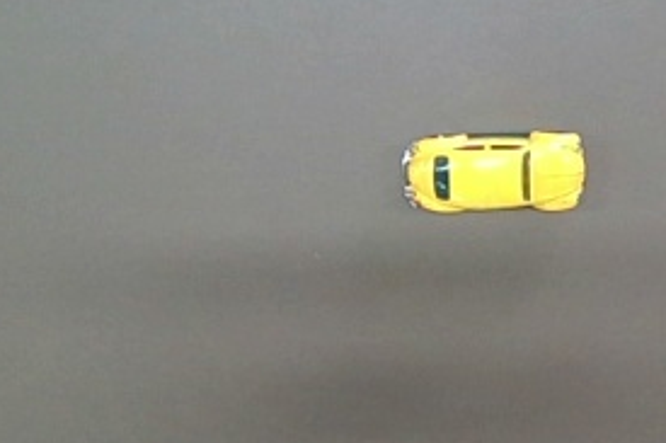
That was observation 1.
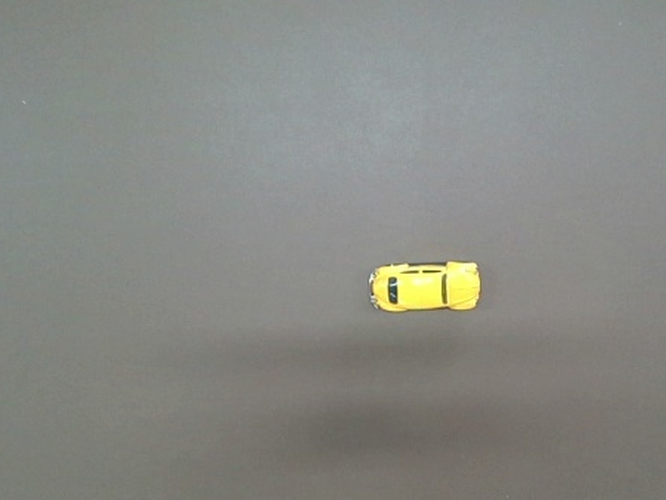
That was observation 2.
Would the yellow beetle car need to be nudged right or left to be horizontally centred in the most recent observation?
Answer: left
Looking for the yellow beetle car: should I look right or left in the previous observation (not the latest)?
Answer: right
